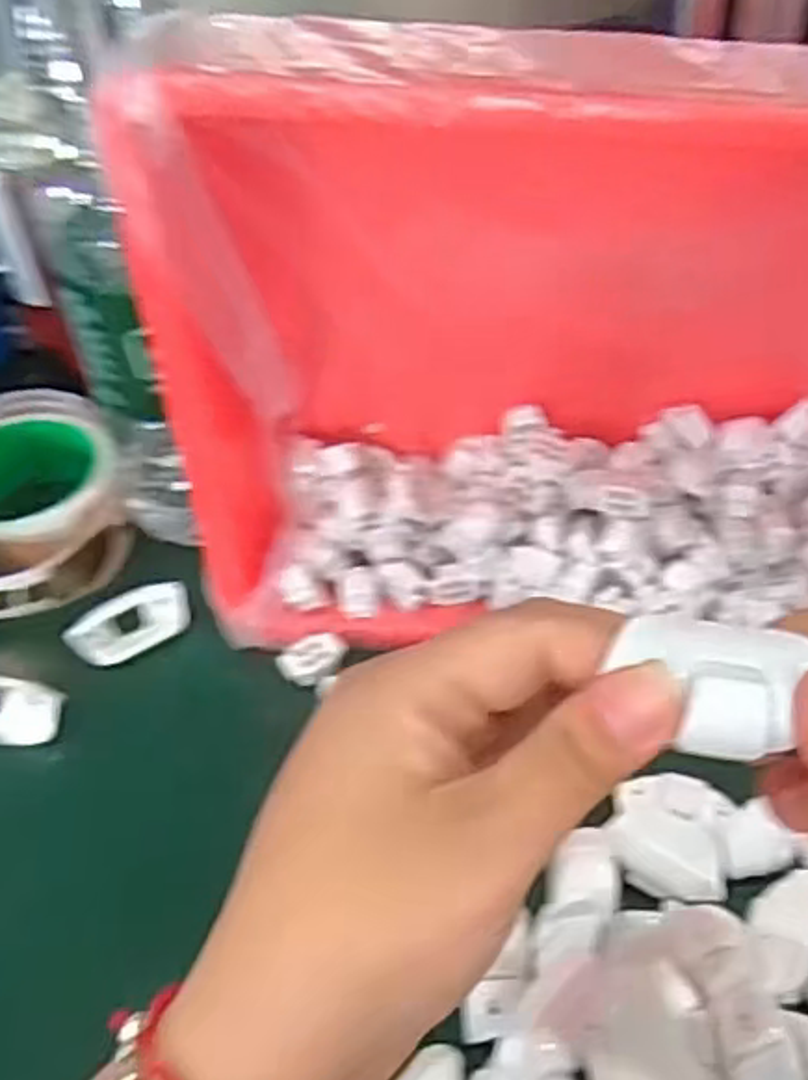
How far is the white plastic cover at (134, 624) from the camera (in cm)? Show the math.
Edge pixels: (71, 650), (187, 591)
Physical size: about 6.4 cm
Size in pixels = sqrt((187 - 71)^2 + (650 - 591)^2) = 130 px
Focal length: about 1040 px
Depth = focal length * physical size / size in pixels = 1040 * 6.4 / 130 = 51.2 cm
